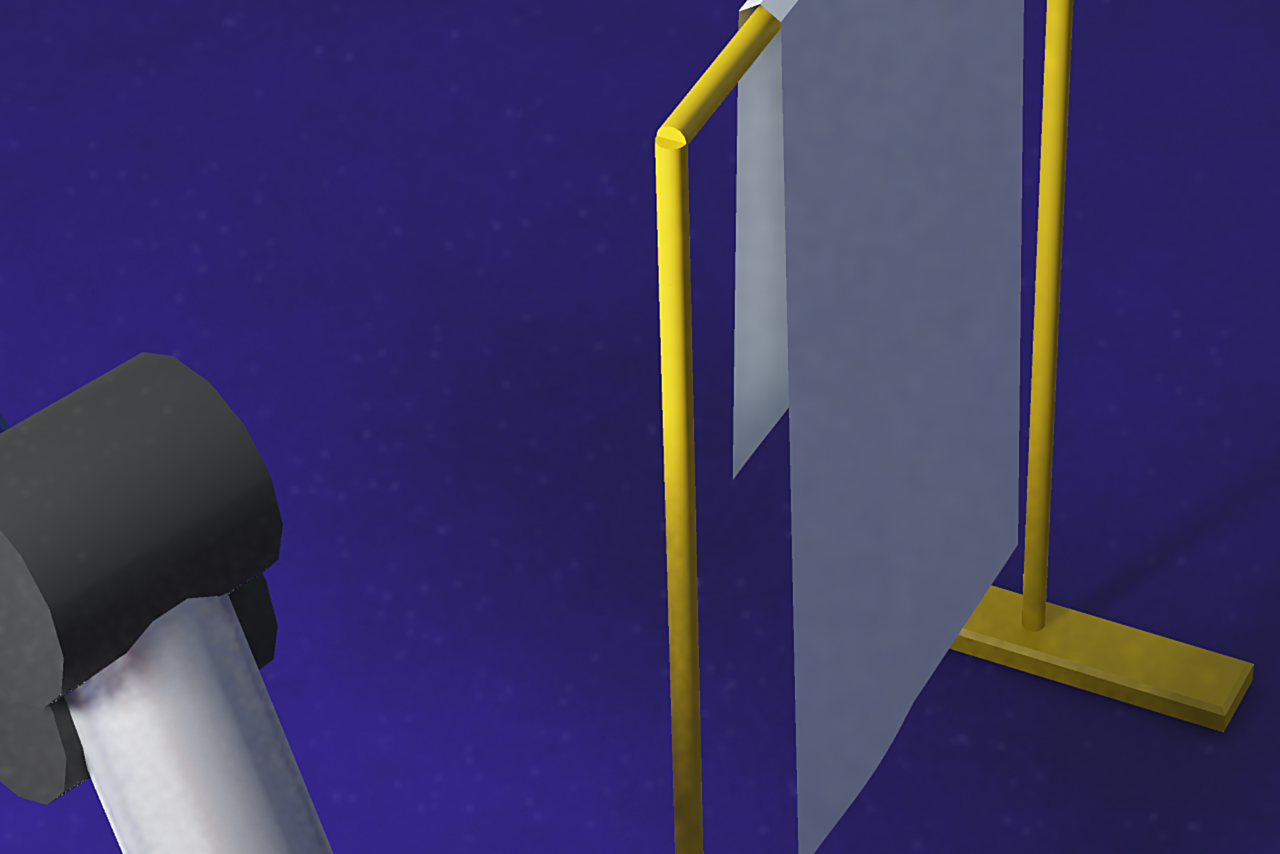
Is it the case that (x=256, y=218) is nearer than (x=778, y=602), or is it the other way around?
(x=778, y=602)

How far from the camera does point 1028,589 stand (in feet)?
5.316

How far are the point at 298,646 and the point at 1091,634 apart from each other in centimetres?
29.2

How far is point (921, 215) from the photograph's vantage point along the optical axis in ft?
4.450

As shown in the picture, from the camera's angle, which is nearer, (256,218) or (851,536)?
(851,536)

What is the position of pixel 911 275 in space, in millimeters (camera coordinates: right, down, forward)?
(83, -46, 1362)

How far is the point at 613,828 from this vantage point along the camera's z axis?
5.174ft

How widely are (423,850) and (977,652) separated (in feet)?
0.723

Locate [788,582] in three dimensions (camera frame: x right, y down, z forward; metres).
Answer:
(0.056, 0.058, 1.674)

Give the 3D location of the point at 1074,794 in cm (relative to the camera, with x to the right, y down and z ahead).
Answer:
(15.4, 13.0, 158.4)

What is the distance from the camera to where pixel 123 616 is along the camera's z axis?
1.119 metres

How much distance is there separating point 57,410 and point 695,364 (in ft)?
2.164

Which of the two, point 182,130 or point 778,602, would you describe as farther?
point 182,130

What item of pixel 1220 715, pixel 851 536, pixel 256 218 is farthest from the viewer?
pixel 256 218

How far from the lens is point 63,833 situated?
1.582 m

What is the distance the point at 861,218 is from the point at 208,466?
25.9cm

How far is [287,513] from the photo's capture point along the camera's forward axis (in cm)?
171.2

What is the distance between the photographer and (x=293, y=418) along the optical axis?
1.755 meters

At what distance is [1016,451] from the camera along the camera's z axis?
4.946 feet

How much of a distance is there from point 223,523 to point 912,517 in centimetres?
35.0

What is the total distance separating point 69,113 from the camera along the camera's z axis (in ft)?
6.288

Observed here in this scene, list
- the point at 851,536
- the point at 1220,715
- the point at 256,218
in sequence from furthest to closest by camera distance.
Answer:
1. the point at 256,218
2. the point at 1220,715
3. the point at 851,536

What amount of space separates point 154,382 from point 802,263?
219mm
